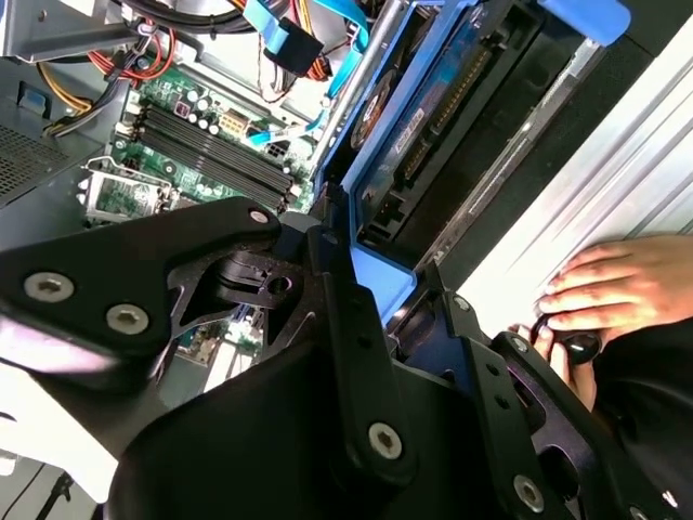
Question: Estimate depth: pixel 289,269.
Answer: 10.9 centimetres.

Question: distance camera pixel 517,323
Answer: 47.3 centimetres.

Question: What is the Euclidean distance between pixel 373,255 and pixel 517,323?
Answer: 39.0 centimetres.

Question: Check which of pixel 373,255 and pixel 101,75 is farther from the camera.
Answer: Pixel 101,75.

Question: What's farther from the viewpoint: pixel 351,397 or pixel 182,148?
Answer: Pixel 182,148.

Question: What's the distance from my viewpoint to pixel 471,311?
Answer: 12.7 centimetres.

